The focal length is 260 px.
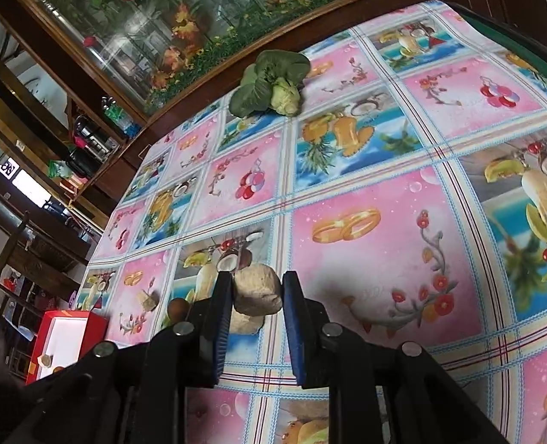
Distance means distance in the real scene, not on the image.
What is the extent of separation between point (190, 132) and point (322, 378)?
54.2 centimetres

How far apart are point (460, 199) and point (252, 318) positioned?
16.4 cm

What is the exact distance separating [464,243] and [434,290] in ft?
0.116

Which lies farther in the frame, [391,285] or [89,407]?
[391,285]

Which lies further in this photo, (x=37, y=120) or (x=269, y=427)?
(x=37, y=120)

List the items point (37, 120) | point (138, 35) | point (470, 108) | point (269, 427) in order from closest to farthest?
1. point (269, 427)
2. point (470, 108)
3. point (138, 35)
4. point (37, 120)

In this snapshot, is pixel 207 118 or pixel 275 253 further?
pixel 207 118

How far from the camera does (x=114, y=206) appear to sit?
200.2cm

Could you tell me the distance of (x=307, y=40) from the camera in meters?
0.935

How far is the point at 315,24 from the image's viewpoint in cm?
87.2

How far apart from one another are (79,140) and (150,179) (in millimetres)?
1627

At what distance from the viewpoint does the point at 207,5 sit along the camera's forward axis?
0.878 metres

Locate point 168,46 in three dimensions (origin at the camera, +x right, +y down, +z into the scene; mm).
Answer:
(-512, -877, 1025)

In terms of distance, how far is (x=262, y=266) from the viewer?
0.376 ft

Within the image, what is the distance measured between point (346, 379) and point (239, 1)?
4.382ft

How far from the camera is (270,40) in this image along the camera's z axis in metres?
0.943

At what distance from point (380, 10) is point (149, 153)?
3.500 ft

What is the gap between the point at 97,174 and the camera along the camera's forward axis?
1431 mm

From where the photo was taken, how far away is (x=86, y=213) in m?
1.861

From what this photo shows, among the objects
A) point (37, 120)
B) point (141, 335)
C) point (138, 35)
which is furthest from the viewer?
point (37, 120)

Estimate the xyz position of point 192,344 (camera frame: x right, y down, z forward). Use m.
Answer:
(-0.024, 0.037, 0.071)

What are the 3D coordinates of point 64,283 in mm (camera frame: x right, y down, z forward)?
(-1010, 312, 963)

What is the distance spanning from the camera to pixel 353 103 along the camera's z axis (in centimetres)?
27.7
